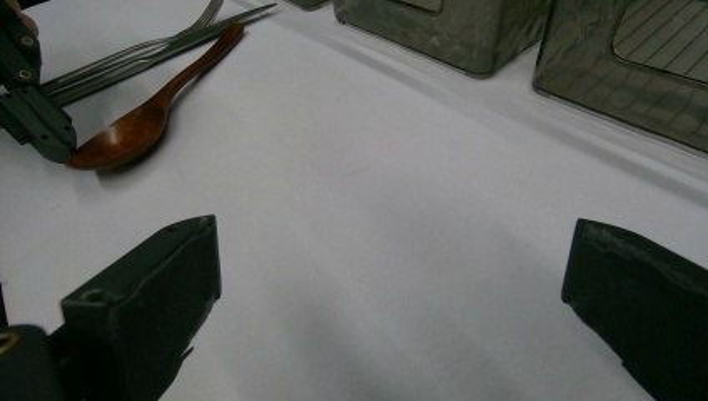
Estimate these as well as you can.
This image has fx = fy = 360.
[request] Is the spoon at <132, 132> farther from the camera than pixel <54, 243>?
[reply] Yes.
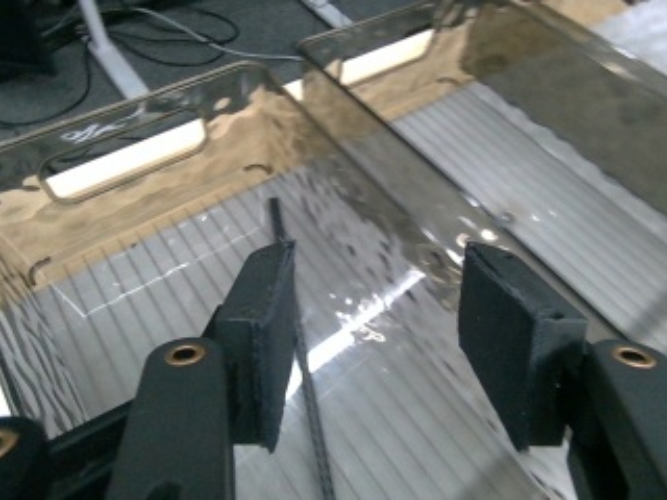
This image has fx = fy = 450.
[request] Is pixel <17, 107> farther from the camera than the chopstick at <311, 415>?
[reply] Yes.
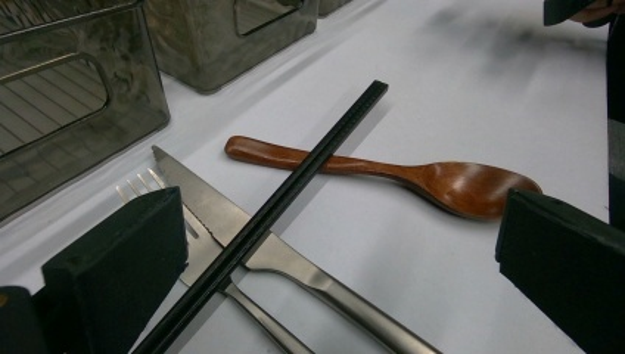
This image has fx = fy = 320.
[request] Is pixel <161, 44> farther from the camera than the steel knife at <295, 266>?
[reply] Yes.
